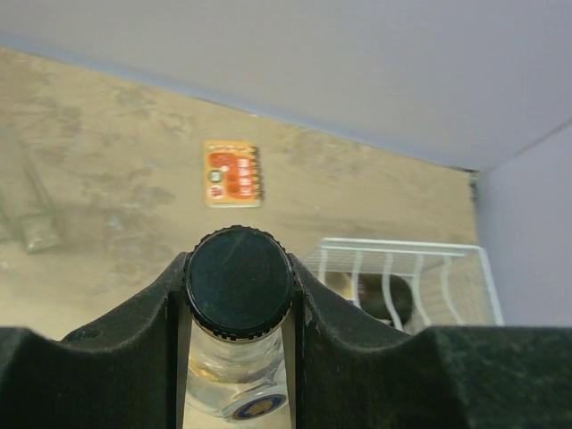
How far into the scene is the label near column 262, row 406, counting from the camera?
about 17.9 centimetres
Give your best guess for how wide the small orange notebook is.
about 8.5 centimetres
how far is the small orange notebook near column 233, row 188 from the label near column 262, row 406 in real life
about 41.5 centimetres
